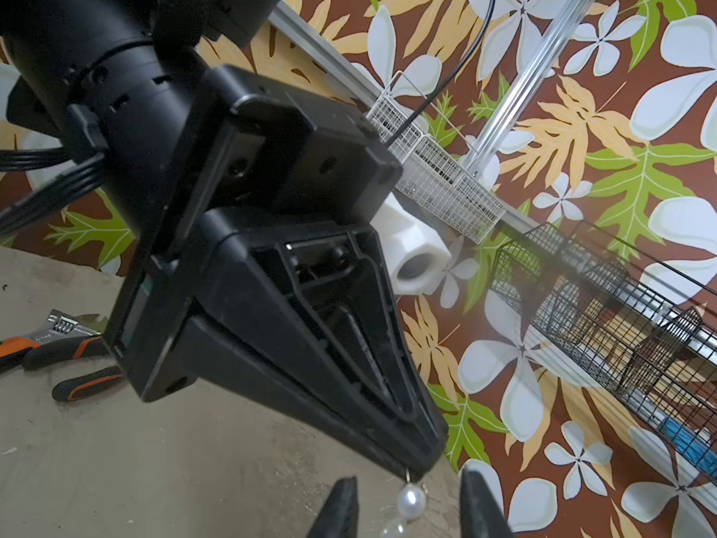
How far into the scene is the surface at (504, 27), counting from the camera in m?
0.718

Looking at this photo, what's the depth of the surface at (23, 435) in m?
0.356

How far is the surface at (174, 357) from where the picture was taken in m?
0.121

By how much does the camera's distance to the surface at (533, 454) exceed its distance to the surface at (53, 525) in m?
0.289

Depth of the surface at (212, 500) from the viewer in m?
0.389

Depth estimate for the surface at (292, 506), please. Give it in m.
0.429

